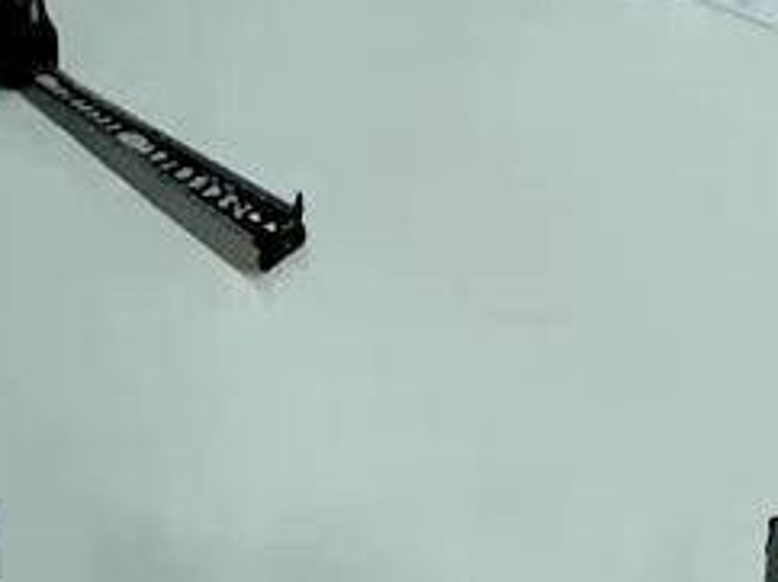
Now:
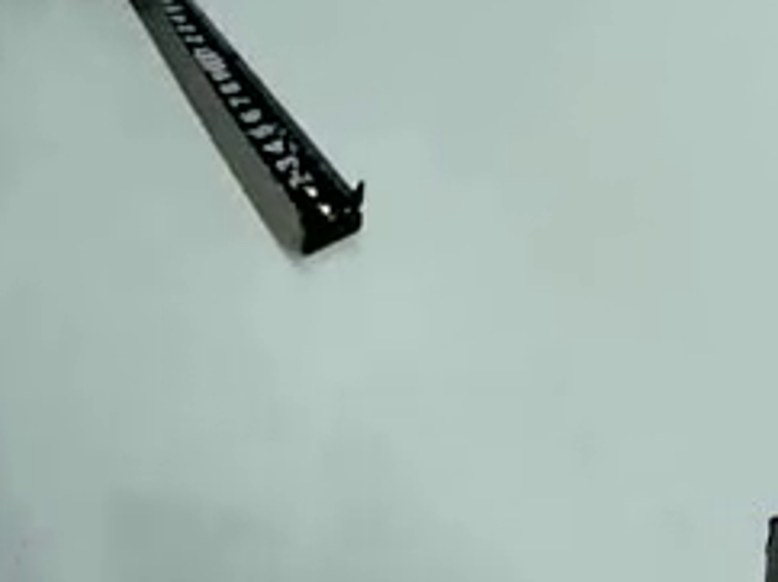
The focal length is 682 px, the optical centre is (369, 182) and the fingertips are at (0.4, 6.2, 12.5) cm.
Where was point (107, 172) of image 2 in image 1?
[60, 248]
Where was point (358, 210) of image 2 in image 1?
[300, 223]
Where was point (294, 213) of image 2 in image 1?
[247, 239]
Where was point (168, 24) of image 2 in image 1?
[85, 121]
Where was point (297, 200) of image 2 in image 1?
[247, 228]
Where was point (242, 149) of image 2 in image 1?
[182, 201]
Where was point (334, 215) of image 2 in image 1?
[280, 231]
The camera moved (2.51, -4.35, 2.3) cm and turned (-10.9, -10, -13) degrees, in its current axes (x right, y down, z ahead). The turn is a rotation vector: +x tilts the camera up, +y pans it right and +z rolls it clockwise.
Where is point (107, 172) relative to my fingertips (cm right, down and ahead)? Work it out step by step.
In image 1: (60, 248)
Lens distortion: large, but it has little effect on this depth
With the camera's turn undone = (60, 248) rotated by (10.9, 10, 13) degrees = (200, 64)
Parallax in y = 64 - 172 = -108 px
Pixels from centre = 64 - 182 = -118 px
Depth = (focal length × move down - pixels from centre × move ahead) / parallax = (682 × (-4.35) - (-118) × 2.3) / (-108) = (-2966.7 - (-271.4)) / (-108) = -2695.3 / (-108) = 25.0 cm
Right of the camera ≈ -10.1 cm
Down from the camera ≈ -0.4 cm
Offset = (right, down, depth) - fingertips = (-10.1, -0.4, 25.0) - (0.4, 6.2, 12.5) = (-10.5, -6.6, 12.5) cm
Would closing now pinch that exact spot? no
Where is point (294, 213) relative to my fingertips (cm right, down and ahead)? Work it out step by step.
In image 1: (247, 239)
Lens distortion: small
With the camera's turn undone = (247, 239) rotated by (10.9, 10, 13) degrees = (371, 95)
Parallax in y = 95 - 213 = -118 px
Pixels from centre = 95 - 182 = -87 px
Depth = (focal length × move down - pixels from centre × move ahead) / parallax = (682 × (-4.35) - (-87) × 2.3) / (-118) = (-2966.7 - (-200.1)) / (-118) = -2766.6 / (-118) = 23.4 cm
Right of the camera = (x - centre x) × depth / focal length = (294 - 369) × 23.4 / 682 = -2.6 cm
Down from the camera = (y - centre y) × depth / focal length = (213 - 182) × 23.4 / 682 = 1.1 cm
Offset = (right, down, depth) - fingertips = (-2.6, 1.1, 23.4) - (0.4, 6.2, 12.5) = (-3.0, -5.1, 10.9) cm
Would closing now pinch that exact spot? no
